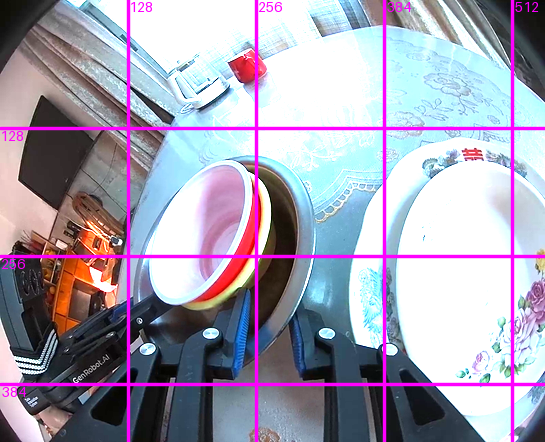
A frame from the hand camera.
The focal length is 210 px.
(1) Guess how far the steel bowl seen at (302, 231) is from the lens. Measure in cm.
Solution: around 10.8 cm
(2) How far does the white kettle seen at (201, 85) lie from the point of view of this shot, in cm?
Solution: around 48.1 cm
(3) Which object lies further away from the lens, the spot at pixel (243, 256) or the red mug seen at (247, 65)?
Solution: the red mug seen at (247, 65)
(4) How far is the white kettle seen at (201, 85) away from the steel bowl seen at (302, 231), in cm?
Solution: around 62.3 cm
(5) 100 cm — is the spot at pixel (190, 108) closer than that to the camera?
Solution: yep
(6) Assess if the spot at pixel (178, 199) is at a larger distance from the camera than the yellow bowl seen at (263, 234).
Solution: yep
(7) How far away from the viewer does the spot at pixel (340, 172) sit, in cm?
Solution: around 18.2 cm
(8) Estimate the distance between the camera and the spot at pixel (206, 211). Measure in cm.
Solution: around 17.9 cm
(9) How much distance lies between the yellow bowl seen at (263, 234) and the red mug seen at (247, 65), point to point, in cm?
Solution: around 52.3 cm
